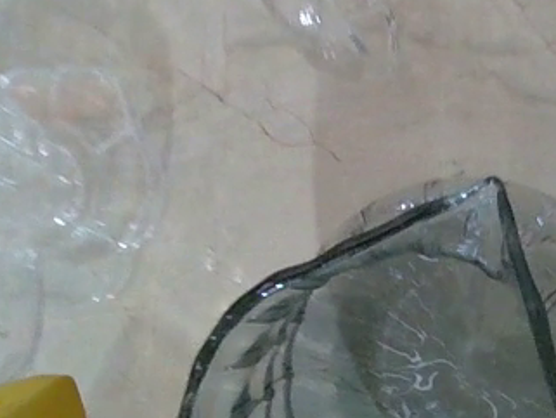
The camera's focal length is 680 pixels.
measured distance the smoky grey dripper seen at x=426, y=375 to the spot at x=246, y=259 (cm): 7.5
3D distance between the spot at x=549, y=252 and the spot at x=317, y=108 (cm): 8.9
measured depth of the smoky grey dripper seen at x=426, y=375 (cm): 20.0
